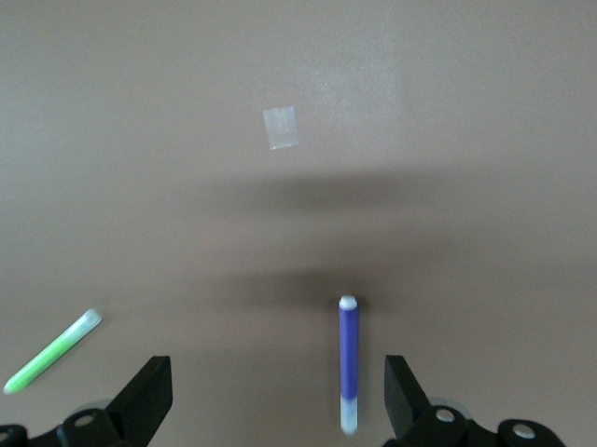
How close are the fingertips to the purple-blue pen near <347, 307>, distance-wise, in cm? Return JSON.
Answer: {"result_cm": 15.3}
